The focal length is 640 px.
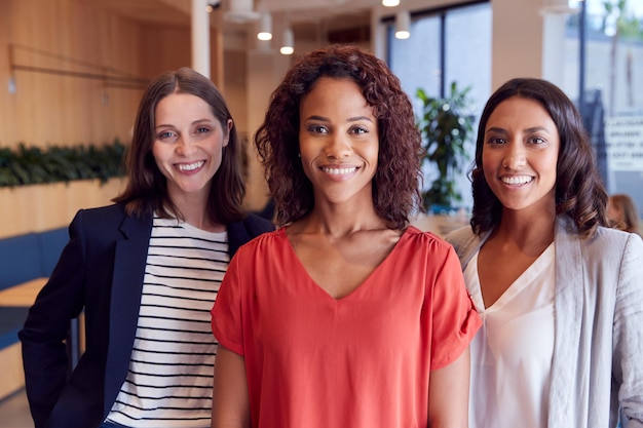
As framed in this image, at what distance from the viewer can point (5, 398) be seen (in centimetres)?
478

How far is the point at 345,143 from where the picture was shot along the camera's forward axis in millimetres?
1385

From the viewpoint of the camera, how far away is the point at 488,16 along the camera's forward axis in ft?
29.1

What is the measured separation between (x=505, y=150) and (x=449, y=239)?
37 cm

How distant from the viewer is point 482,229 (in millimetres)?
1852

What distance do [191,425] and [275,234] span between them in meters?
0.59

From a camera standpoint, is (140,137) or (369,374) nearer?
(369,374)

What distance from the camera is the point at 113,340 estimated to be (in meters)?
1.68

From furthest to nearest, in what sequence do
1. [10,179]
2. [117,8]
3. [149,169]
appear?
[117,8], [10,179], [149,169]

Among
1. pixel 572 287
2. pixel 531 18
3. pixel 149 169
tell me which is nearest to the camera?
pixel 572 287

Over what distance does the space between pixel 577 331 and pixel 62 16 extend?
9161mm

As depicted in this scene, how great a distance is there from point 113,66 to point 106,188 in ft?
11.5

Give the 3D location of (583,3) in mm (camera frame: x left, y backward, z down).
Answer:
(-3090, -7566, -2479)

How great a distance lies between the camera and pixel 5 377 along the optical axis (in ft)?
15.4

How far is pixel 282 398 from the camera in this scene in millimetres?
1383

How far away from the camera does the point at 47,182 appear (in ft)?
21.8

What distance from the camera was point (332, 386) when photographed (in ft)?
4.48

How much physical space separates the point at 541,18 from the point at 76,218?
6.72 meters

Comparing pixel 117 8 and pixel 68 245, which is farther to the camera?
pixel 117 8

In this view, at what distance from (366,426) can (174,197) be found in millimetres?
915

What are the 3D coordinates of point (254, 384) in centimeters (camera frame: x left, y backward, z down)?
(15, -146, 39)

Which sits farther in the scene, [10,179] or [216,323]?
[10,179]

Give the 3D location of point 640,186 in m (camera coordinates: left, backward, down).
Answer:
(-3.64, -7.33, -0.32)
